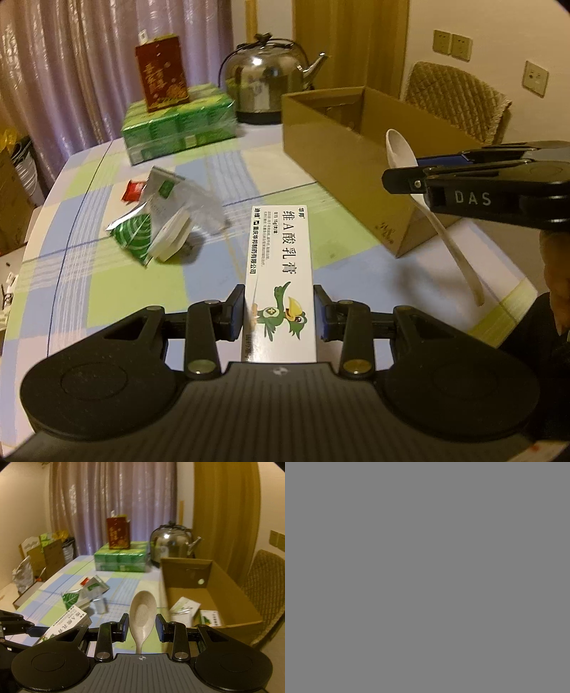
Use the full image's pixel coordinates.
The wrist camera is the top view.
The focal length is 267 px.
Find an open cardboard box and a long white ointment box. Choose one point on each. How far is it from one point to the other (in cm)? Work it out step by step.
Open cardboard box: at (342, 157), depth ≈ 36.4 cm
Long white ointment box: at (280, 270), depth ≈ 14.9 cm
Offset in the image plane ≈ 15.3 cm
Depth offset = 36.4 − 14.9 = 21.5 cm
Distance = √(offset in the image plane² + depth offset²) = √(15.3² + 21.5²) = 26.4 cm
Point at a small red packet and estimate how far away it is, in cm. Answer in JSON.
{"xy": [134, 191], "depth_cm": 42.6}
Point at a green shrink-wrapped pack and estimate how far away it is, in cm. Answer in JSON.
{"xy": [178, 128], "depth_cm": 52.9}
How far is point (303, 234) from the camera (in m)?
0.16
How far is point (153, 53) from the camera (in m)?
0.43
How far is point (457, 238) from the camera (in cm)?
35.1
